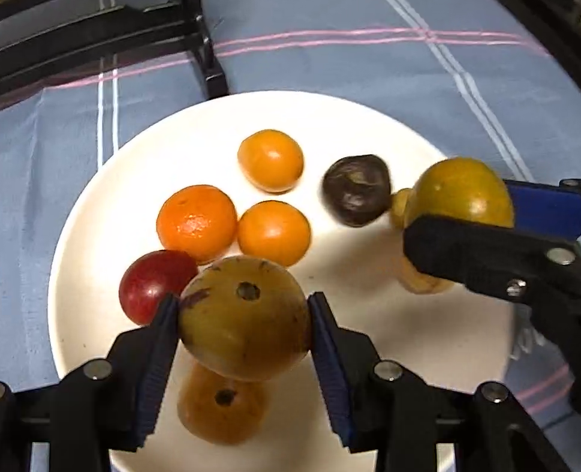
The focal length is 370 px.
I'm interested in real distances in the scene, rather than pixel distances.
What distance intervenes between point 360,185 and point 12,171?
0.247m

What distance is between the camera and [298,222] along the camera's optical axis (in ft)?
0.622

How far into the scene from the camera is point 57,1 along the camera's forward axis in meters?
0.306

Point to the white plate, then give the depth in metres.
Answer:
[87, 305], 0.171 metres

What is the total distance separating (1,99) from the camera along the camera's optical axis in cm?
24.3

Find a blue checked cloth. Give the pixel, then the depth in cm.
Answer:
(362, 23), 31.0 cm

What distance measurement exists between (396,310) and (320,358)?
0.112 meters

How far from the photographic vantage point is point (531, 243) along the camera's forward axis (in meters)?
0.077

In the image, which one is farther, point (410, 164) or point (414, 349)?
point (410, 164)

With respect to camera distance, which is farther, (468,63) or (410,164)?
(468,63)

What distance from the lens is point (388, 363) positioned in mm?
83

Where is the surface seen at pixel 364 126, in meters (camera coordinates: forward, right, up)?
(0.235, 0.051, 0.072)

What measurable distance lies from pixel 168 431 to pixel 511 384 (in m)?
0.204

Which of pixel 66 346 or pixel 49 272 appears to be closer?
pixel 66 346

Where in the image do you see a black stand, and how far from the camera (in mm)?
(32, 65), 222 mm

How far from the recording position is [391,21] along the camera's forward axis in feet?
1.035

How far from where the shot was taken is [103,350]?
0.167m

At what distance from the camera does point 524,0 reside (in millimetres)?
760

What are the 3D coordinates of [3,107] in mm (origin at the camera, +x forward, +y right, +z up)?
(240, -254, 112)

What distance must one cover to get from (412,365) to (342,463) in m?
0.066

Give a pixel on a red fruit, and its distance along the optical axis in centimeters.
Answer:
(154, 286), 15.6 centimeters

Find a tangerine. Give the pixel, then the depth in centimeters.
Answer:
(196, 223), 17.9 centimeters

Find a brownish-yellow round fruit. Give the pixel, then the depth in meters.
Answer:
(244,318), 0.107 meters
